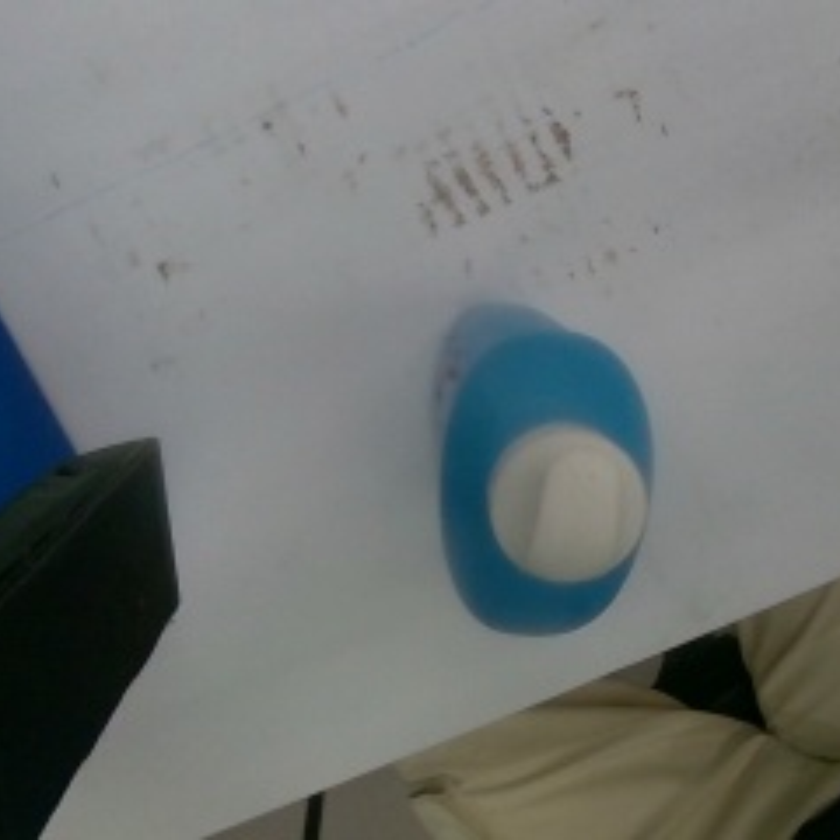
Input: Distance of the blue bottle at pixel column 544, row 418 from the lens? Measure in millimetres.
Output: 167
Input: Grasp planning: width of the white cap? Measure in millimetres.
Output: 31
Input: What's the depth of the white cap in this frame? Measure in millimetres.
Output: 149
Input: Give the 3D distance separating the white cap at pixel column 568, row 495 and the blue bottle at pixel column 544, row 418. Measure in millimetres.
Output: 24
